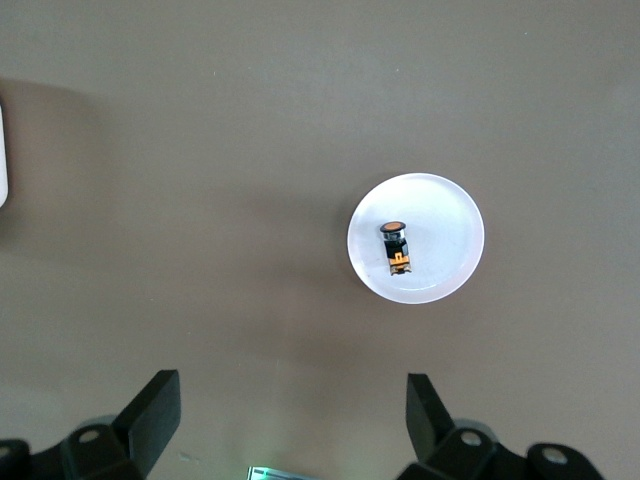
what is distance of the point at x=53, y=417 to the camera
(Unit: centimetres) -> Looks like 68.6cm.
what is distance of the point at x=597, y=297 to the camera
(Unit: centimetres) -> Looks like 55.2cm.
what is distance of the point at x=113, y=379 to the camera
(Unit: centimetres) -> Looks like 65.4cm.
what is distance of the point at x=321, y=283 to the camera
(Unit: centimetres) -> Looks like 58.0cm.
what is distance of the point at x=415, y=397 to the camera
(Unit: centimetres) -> Looks like 13.4cm.
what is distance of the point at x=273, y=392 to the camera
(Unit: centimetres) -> Looks like 63.5cm.
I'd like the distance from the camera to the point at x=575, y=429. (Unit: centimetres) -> It's roughly 60.9cm from the lens.
